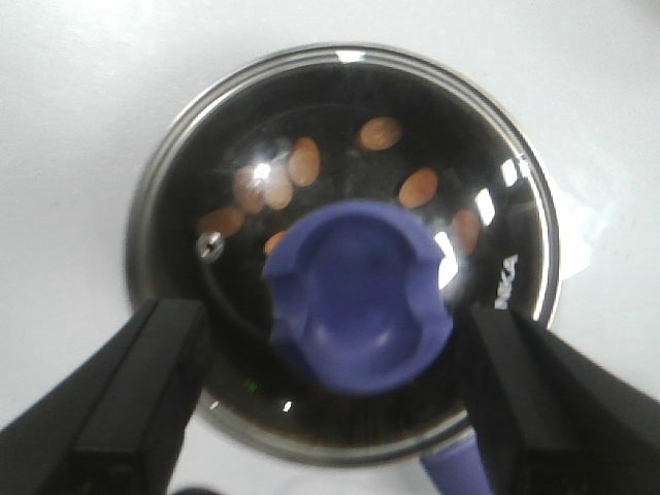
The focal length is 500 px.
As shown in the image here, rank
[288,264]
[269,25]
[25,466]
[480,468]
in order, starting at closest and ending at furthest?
[25,466] → [288,264] → [480,468] → [269,25]

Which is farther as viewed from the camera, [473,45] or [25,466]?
[473,45]

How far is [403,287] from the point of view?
159 mm

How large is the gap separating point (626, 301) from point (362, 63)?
22.5cm

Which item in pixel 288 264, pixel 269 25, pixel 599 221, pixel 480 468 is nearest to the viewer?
pixel 288 264

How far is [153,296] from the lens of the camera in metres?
0.205

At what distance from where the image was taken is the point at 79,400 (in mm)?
76

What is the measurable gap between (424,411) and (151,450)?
0.165 meters

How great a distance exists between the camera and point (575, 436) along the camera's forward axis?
0.247 feet

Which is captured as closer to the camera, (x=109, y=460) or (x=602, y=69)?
(x=109, y=460)

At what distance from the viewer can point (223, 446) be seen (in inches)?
11.75

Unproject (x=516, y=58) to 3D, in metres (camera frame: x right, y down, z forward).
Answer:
(0.103, -0.092, 0.282)

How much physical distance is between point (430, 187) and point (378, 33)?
0.288ft

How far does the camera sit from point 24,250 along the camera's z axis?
0.917 feet

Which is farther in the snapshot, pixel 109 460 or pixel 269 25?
pixel 269 25

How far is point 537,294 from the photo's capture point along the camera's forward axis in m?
0.207

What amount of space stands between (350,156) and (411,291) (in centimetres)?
12.8

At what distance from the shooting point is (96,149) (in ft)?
0.904

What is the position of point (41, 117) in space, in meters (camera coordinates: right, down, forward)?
(-0.154, -0.057, 0.272)

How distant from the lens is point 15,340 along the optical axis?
0.933ft

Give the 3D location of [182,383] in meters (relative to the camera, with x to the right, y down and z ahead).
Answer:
(-0.026, 0.028, 0.090)

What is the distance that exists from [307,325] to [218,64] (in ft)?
0.571
